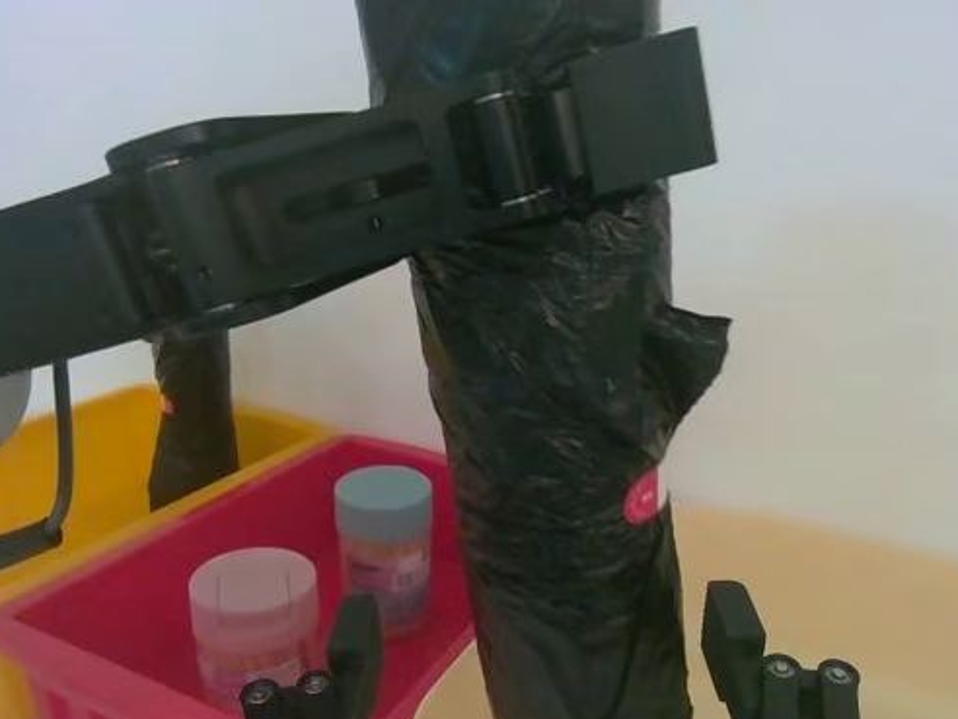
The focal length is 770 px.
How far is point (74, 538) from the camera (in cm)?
48.6
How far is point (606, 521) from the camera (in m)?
0.140
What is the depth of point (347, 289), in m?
0.463
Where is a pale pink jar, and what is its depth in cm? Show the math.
Location: (257, 606)
Opposite edges: (193, 633), (317, 621)
Apparent span = sqrt((317 - 193)**2 + (633 - 621)**2) = 125 px
True span ~ 4.7 cm
Depth = focal length * true span / apparent span = 770 * 4.7 / 125 = 29.0 cm
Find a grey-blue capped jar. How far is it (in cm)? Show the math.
Location: (382, 548)
Opposite edges: (384, 466), (384, 630)
Apparent span = 630 - 466 = 164 px
True span ~ 8.5 cm
Depth = focal length * true span / apparent span = 770 * 8.5 / 164 = 39.9 cm
